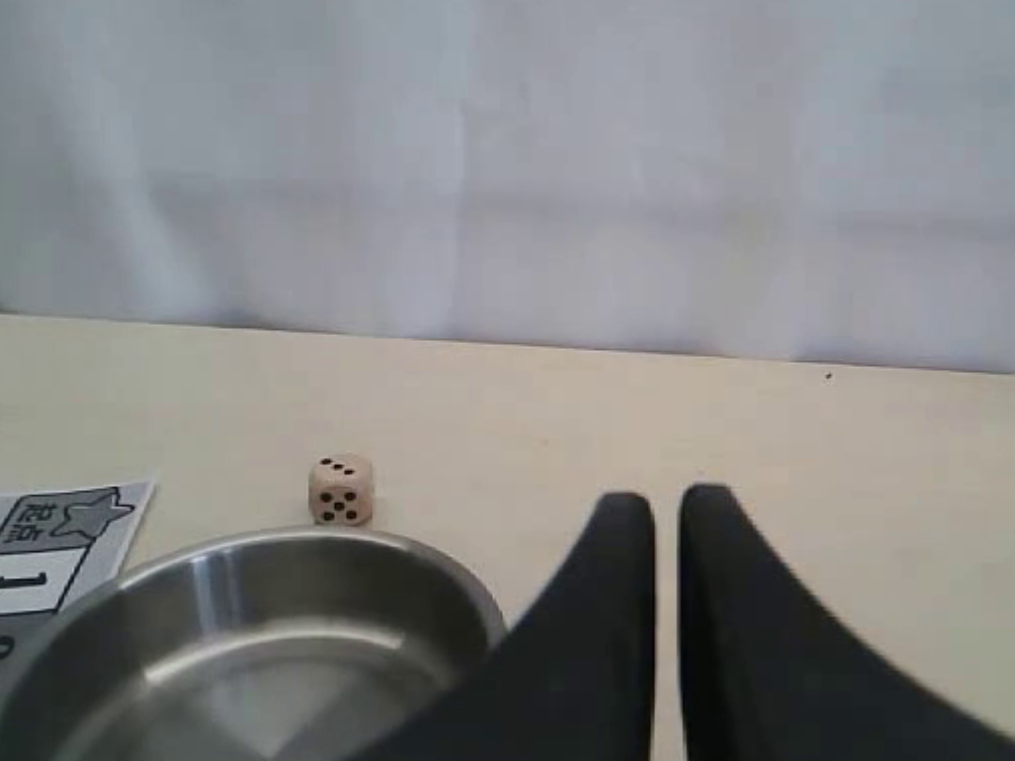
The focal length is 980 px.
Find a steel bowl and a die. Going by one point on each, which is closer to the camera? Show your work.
Steel bowl: pixel (221, 671), depth ≈ 40.6 cm
Die: pixel (341, 479), depth ≈ 49.6 cm
Depths: 40.6 < 49.6
Closer to the camera: steel bowl
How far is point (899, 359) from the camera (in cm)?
71.4
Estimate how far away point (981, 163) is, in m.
0.640
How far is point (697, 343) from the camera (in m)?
0.717
